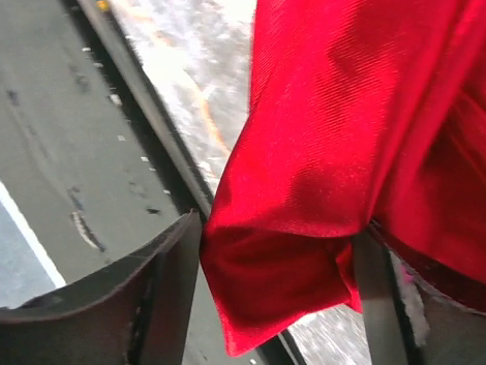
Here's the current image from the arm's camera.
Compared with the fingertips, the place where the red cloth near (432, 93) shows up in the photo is higher.
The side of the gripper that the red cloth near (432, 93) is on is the right.
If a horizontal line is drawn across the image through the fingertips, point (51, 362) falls below it.
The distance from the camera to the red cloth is 109 mm.
